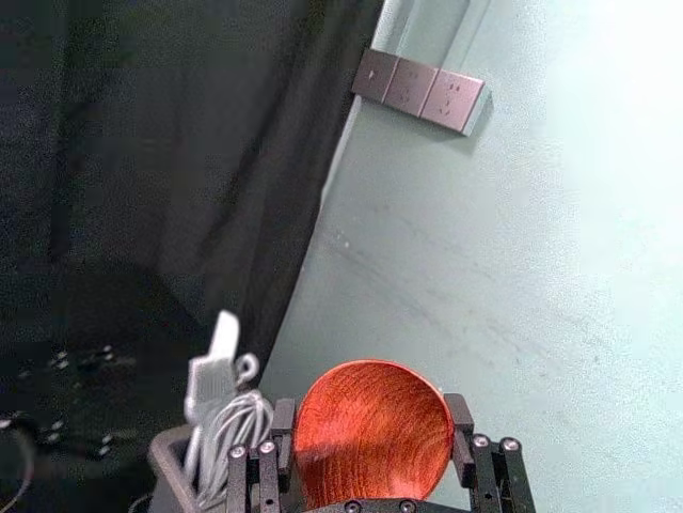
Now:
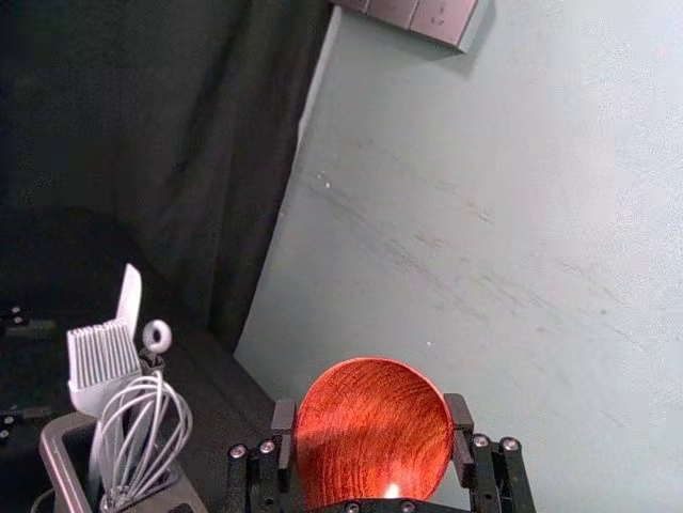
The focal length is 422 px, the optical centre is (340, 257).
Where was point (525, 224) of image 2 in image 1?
[524, 281]
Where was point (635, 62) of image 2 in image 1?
[608, 150]
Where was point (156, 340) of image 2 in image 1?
[245, 370]
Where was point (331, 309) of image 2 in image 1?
[348, 357]
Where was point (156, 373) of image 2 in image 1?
[252, 393]
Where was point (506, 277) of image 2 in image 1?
[509, 328]
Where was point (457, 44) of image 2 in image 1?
[461, 130]
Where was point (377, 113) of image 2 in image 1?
[392, 183]
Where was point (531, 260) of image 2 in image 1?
[531, 312]
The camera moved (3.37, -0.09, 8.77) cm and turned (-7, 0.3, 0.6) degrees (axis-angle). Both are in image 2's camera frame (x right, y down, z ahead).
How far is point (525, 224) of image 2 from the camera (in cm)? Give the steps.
Same point in image 1: (524, 281)
Lens distortion: small
Without the rotation = (524, 281) rotated by (7, -0.3, -0.6) degrees = (521, 227)
Disparity in x = 521 − 525 = -4 px, too small to triangulate
Depth ≈ 60.0 cm
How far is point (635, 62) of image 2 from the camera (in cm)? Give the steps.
Same point in image 1: (608, 150)
Lens distortion: small
Without the rotation = (608, 150) rotated by (7, -0.3, -0.6) degrees = (614, 91)
Disparity in y = 91 − 62 = 29 px
Pixels from centre = 91 − 257 = -166 px
Depth = (focal length × move down − pixels from centre × move ahead) ÷ disparity = (422 × (-0.09) − (-166) × 8.77) ÷ 29 = (-37.98 − (-1455.82)) ÷ 29 = 1417.84 ÷ 29 = 48.9 cm
